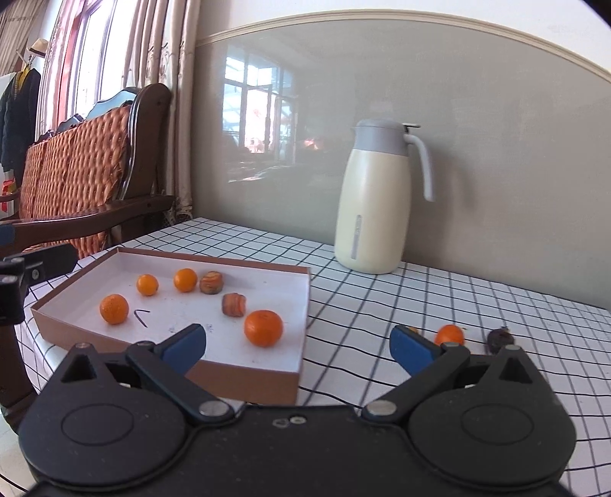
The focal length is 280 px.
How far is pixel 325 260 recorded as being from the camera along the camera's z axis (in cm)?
56.2

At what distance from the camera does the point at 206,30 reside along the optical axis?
2.133ft

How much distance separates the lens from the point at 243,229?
2.335ft

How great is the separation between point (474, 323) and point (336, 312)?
0.218m

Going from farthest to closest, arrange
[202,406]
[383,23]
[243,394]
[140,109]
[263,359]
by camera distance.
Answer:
[140,109]
[383,23]
[263,359]
[243,394]
[202,406]

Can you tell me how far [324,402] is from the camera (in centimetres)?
24.4

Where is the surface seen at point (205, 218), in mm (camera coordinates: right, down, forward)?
(-285, -130, 841)

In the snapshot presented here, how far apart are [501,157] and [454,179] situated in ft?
0.400

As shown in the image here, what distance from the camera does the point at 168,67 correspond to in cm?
65.3

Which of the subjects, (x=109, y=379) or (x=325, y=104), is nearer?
(x=109, y=379)

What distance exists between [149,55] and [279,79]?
484 millimetres

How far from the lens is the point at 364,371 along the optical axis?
0.286 metres

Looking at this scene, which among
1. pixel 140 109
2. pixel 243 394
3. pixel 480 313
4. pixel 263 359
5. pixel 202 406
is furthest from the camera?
pixel 140 109

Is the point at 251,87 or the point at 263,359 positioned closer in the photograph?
the point at 263,359

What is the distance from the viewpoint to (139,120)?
626 mm

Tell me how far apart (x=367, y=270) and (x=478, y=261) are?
0.900 feet

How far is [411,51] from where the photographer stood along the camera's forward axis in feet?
1.512

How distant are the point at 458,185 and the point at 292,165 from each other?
388 millimetres

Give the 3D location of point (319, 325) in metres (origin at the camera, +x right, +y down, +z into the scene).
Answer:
(0.027, 0.084, 0.363)

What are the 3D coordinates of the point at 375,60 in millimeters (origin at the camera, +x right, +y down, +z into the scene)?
(171, -441, 503)

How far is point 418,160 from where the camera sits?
0.521 m

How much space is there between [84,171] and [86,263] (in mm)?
507

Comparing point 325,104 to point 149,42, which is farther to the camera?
point 149,42
